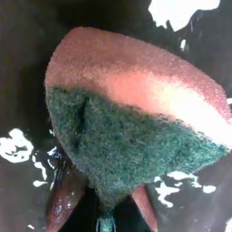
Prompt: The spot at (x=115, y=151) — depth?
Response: 7.7 cm.

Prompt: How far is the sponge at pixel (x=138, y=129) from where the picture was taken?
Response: 7.2 cm.

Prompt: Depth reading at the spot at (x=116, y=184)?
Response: 7.6 cm.

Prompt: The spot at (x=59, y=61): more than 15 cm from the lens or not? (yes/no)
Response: No.

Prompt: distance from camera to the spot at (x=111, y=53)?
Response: 7.3 cm.

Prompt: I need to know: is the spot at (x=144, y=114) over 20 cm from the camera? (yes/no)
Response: No.

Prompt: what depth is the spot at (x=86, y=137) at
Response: 7.9 cm.

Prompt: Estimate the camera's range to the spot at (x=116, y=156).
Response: 7.8 cm.

